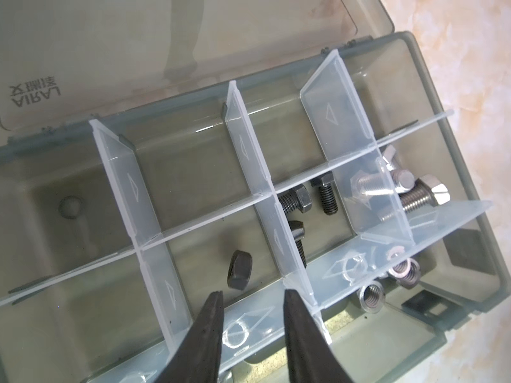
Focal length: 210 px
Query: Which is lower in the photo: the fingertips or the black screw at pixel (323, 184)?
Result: The fingertips
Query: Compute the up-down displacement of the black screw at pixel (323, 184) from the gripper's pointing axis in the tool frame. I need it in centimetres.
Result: Up by 1.3 centimetres
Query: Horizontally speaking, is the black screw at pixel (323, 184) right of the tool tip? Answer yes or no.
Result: Yes
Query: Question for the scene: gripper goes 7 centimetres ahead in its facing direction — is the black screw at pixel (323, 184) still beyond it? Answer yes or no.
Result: Yes
